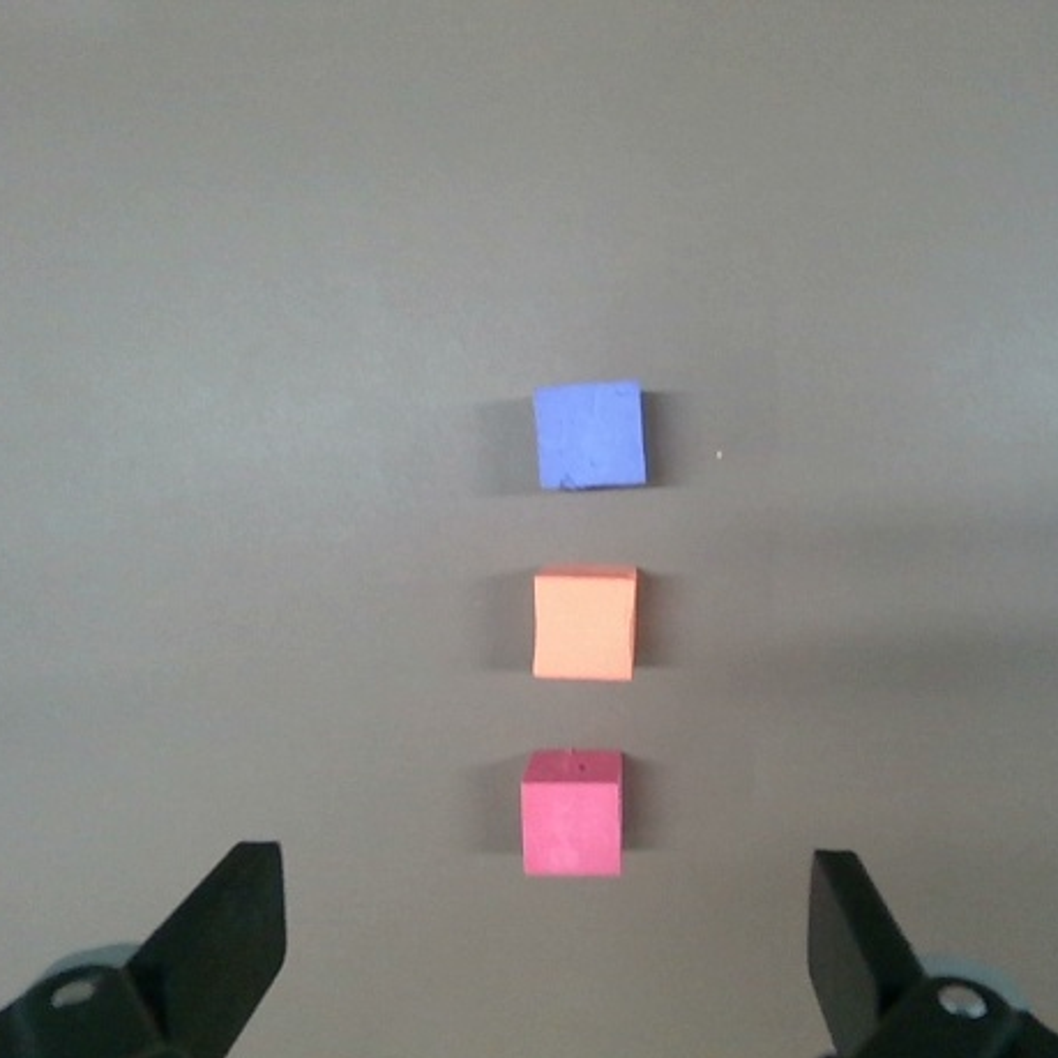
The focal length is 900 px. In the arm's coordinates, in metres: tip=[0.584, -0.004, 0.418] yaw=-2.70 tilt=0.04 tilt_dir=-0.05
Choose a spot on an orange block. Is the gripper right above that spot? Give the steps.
Orange block: pixel (584, 600)
Going straight down, the gripper lands at: (610, 626)
Gap right in the image ~ -0.015 m
Gap up in the image ~ 0.016 m
Image right, in the arm's axes = (cos(yaw), sin(yaw)) = (cos(-2.70), sin(-2.70)) = (-0.904, -0.427)
Image up, in the arm's axes = (-sin(yaw), cos(yaw)) = (0.427, -0.904)
Move = gap right * image right + gap up * image up = -0.015 * (-0.904, -0.427) + 0.016 * (0.427, -0.904) = (0.020, -0.008) m
Target = tip + move = (0.584, -0.004) + (0.020, -0.008) = (0.604, -0.012) m
Length of the move = sqrt(0.020**2 + (-0.008)**2) = 0.022 m
Lined up (within 0.02 m)? 0.022 >= 0.02, so no
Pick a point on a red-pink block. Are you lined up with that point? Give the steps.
Red-pink block: pixel (568, 784)
Going straight down, the gripper lands at: (610, 626)
Gap right in the image ~ -0.027 m
Gap up in the image ~ -0.098 m
Image right, in the arm's axes = (cos(yaw), sin(yaw)) = (cos(-2.70), sin(-2.70)) = (-0.904, -0.427)
Image up, in the arm's axes = (-sin(yaw), cos(yaw)) = (0.427, -0.904)
Move = gap right * image right + gap up * image up = -0.027 * (-0.904, -0.427) + (-0.098) * (0.427, -0.904) = (-0.017, 0.100) m
Target = tip + move = (0.584, -0.004) + (-0.017, 0.100) = (0.567, 0.096) m
Length of the move = sqrt((-0.017)**2 + 0.100**2) = 0.101 m
Lined up (within 0.02 m)? 0.101 >= 0.02, so no
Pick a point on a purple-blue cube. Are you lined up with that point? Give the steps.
Purple-blue cube: pixel (588, 425)
Going straight down, the gripper lands at: (610, 626)
Gap right in the image ~ -0.010 m
Gap up in the image ~ 0.117 m
Image right, in the arm's axes = (cos(yaw), sin(yaw)) = (cos(-2.70), sin(-2.70)) = (-0.904, -0.427)
Image up, in the arm's axes = (-sin(yaw), cos(yaw)) = (0.427, -0.904)
Move = gap right * image right + gap up * image up = -0.010 * (-0.904, -0.427) + 0.117 * (0.427, -0.904) = (0.059, -0.101) m
Target = tip + move = (0.584, -0.004) + (0.059, -0.101) = (0.643, -0.105) m
Length of the move = sqrt(0.059**2 + (-0.101)**2) = 0.117 m
Lined up (within 0.02 m)? 0.117 >= 0.02, so no
